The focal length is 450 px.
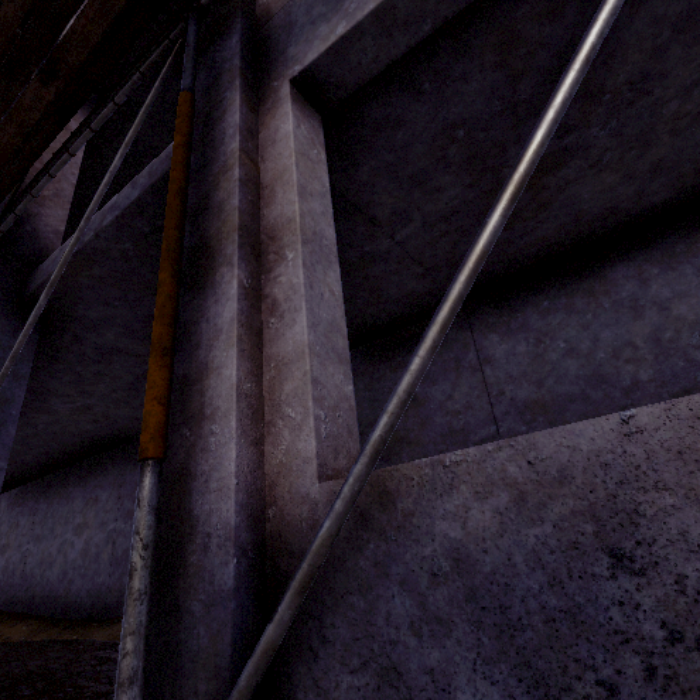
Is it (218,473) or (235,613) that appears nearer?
(235,613)

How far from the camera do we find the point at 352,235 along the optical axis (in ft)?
14.7

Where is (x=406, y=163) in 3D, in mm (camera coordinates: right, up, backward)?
(468, 1569, -3733)

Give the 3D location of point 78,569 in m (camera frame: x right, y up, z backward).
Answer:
(-5.72, -4.59, -9.55)

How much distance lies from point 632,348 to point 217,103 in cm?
447

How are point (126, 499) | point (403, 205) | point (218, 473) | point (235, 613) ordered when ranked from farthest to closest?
point (126, 499) → point (403, 205) → point (218, 473) → point (235, 613)

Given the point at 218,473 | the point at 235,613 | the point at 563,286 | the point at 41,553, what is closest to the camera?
the point at 235,613

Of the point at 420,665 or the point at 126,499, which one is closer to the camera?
the point at 420,665

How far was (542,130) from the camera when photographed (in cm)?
110

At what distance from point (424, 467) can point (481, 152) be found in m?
3.22

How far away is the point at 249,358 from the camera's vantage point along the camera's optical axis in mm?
1839

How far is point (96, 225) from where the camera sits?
410 cm

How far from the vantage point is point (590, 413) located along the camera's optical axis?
477cm

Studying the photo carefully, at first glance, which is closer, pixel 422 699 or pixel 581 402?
pixel 422 699

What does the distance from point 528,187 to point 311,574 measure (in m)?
4.04

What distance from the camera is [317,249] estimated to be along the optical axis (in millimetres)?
2103

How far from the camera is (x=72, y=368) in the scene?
6.44m

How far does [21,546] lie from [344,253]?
12.2 metres

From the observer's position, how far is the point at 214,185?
231 centimetres

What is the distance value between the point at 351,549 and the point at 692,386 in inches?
171

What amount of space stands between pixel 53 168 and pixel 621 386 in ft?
18.8

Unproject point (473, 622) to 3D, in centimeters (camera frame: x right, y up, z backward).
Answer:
(30, -66, -115)

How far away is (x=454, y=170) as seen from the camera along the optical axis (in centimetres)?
387
